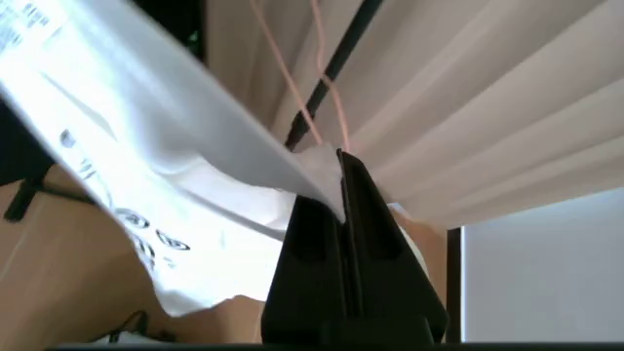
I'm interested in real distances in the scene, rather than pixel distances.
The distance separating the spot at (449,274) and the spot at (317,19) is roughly 137.4 cm.
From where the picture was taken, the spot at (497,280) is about 128.0 cm away.
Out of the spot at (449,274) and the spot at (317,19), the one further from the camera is the spot at (449,274).
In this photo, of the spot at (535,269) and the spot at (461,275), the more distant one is the spot at (461,275).
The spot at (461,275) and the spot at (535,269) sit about 37.1 cm from each other.
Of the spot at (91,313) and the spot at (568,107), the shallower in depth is the spot at (568,107).
